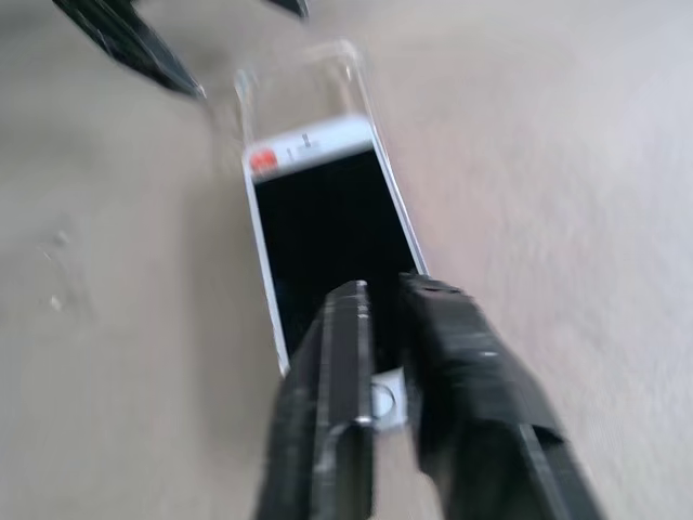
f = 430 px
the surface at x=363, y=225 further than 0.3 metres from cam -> No
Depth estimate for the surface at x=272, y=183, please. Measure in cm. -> It's roughly 17.1 centimetres from the lens.
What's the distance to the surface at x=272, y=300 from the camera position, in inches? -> I'd estimate 6.0 inches.
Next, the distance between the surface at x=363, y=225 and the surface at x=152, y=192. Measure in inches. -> The distance is about 4.1 inches.
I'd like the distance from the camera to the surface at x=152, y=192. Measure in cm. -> The depth is 19.5 centimetres.
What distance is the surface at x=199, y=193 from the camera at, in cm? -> Around 19.2 centimetres.
